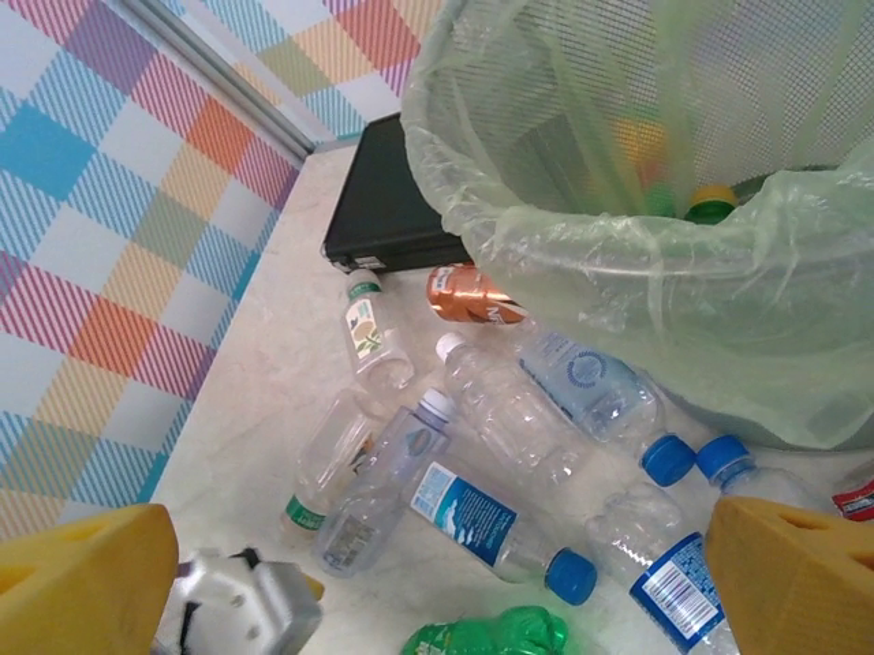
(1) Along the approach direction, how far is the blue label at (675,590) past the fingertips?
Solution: approx. 13.5 centimeters
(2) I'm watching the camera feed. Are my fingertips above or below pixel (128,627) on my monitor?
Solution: above
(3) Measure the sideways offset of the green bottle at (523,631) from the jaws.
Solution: right 5.7 centimeters
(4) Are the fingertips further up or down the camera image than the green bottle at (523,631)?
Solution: up
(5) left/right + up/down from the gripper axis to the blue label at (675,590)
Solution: right 13.5 centimeters; down 19.0 centimeters
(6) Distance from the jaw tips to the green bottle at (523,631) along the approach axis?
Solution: approx. 15.2 centimeters
